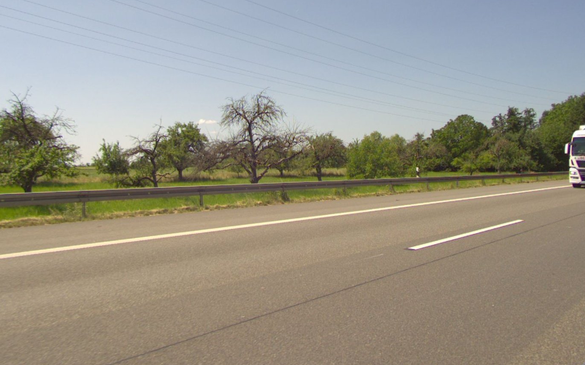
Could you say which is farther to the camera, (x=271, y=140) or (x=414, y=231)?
(x=271, y=140)

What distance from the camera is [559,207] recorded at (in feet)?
48.7

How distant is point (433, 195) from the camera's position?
806 inches

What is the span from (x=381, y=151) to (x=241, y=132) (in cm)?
2082

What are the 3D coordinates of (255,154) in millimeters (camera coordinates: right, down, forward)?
(-3462, -2543, 38875)

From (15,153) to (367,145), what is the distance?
3757 cm

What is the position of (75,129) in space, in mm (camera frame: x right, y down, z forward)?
(-13979, -3254, 25878)

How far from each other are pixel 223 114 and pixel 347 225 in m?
29.6

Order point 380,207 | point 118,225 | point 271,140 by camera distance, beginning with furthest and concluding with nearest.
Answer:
1. point 271,140
2. point 380,207
3. point 118,225

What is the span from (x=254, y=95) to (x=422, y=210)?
1025 inches

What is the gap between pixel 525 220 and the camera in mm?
11451

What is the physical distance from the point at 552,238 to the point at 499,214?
3919 millimetres

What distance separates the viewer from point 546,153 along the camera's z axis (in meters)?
85.2

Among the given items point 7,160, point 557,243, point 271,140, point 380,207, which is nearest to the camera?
point 557,243

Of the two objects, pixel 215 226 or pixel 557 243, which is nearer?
pixel 557 243

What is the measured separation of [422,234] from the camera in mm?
9092

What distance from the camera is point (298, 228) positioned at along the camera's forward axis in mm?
9725

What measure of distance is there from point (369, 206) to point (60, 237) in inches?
384

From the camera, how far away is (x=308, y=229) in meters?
9.59

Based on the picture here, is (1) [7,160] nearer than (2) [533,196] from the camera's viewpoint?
No

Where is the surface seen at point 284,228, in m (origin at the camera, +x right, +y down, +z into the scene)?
(-0.20, 0.99, 9.68)

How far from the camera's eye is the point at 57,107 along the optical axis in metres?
25.4

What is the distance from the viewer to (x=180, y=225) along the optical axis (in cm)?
990
